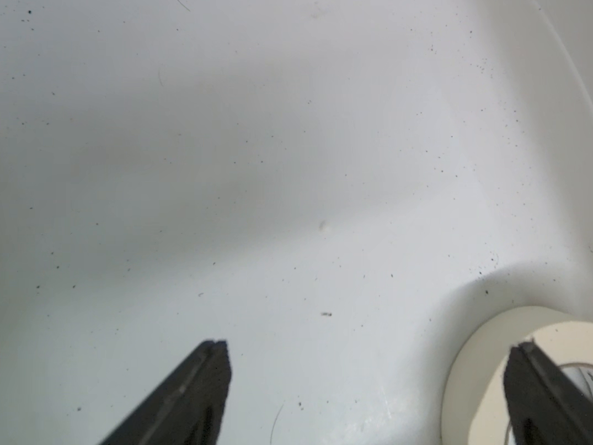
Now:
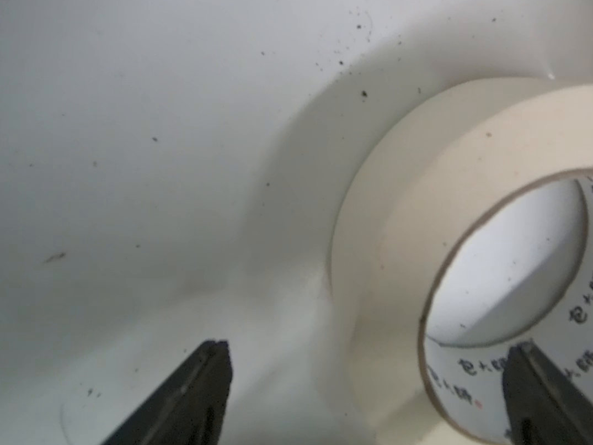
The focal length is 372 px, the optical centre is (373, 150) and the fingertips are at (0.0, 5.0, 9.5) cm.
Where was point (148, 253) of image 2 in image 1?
[364, 332]
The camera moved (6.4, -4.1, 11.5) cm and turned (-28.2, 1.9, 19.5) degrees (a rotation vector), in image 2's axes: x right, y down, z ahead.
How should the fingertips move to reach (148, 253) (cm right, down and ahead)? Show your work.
In image 1: (364, 332)
Lens distortion: small
Without the rotation = (364, 332) rotated by (28.2, -1.9, -19.5) degrees = (379, 135)
Disparity in x = 379 - 148 = 231 px
Pixels from centre = 379 - 373 = 6 px
Depth = (focal length · move right - pixels from centre · move ahead) / disparity = (372 · 6.4 - 6 · 11.5) / 231 = (2380.8 - 69) / 231 = 2311.8 / 231 = 10.0 cm
Right of the camera ≈ -6.1 cm
Down from the camera ≈ 2.6 cm
From the fingertips = (right, down, depth) - fingertips = (-6.1, 2.6, 10.0) - (0.0, 5.0, 9.5) = (-6.1, -2.4, 0.5) cm
Is that point where the fingertips would close? no
